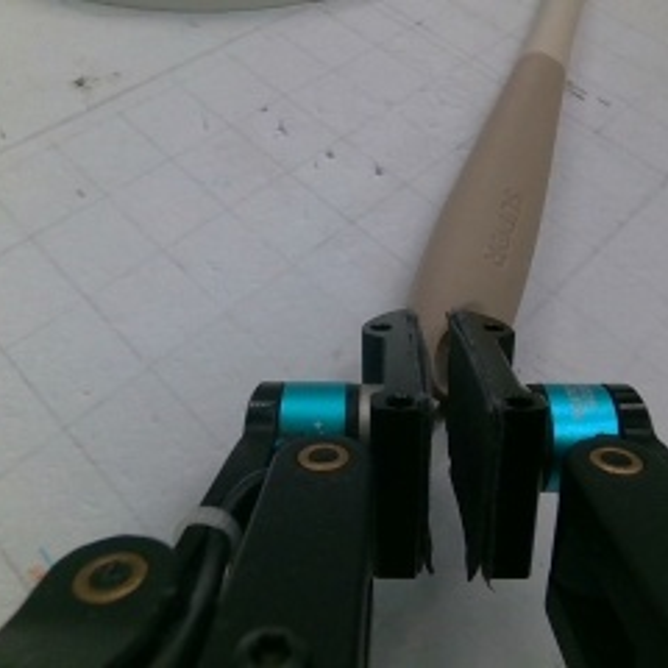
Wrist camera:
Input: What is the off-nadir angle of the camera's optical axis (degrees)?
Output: 32 degrees
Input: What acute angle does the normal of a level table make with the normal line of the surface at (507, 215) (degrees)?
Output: 8 degrees
